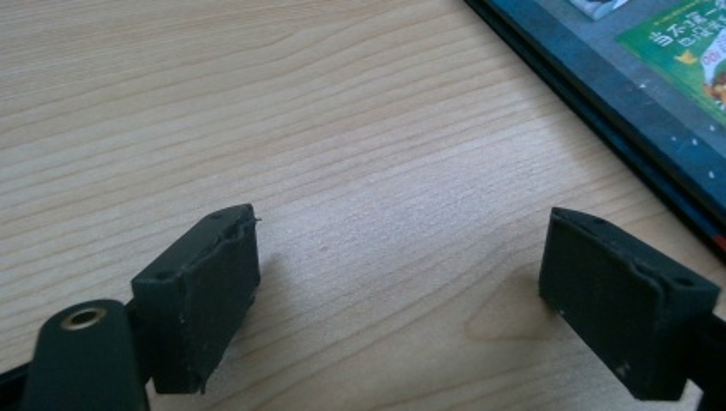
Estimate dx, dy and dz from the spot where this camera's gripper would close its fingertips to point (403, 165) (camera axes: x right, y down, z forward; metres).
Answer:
(0.002, -0.020, 0.006)

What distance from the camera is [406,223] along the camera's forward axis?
4.27 inches

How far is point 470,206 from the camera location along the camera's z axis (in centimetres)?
11.1

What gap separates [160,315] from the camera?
60 millimetres

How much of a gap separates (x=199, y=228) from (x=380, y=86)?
0.086m

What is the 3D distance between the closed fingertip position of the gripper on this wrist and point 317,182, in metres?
0.029

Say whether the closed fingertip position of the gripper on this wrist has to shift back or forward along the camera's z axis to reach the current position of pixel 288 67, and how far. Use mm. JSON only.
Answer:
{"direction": "forward", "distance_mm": 28}

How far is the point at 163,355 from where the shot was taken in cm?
6.2

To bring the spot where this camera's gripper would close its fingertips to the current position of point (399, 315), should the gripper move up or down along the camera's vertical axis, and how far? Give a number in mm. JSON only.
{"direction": "down", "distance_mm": 22}

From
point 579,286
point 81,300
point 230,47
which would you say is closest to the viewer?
point 579,286

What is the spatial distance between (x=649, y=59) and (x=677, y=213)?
5.0 cm

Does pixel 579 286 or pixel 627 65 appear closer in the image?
pixel 579 286

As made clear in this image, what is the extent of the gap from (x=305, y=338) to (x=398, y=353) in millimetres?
23

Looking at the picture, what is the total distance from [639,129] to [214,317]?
0.125 meters

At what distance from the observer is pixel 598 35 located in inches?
4.95

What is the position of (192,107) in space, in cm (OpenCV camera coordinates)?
(-6.0, -3.5, 13.1)

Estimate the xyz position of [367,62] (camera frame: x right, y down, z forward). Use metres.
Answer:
(0.002, -0.055, 0.141)

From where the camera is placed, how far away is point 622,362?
0.214 feet

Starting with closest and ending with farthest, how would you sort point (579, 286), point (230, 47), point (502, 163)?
point (579, 286)
point (502, 163)
point (230, 47)

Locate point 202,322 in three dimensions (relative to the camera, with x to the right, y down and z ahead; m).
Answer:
(-0.029, 0.021, 0.066)

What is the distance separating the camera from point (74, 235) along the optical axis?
10.7 centimetres

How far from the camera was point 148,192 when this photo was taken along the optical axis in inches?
4.49

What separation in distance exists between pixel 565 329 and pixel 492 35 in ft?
0.377

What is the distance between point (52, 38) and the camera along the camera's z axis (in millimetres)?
149

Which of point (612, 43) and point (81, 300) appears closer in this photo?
point (81, 300)

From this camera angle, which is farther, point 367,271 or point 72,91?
point 72,91

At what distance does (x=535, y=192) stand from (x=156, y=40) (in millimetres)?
154
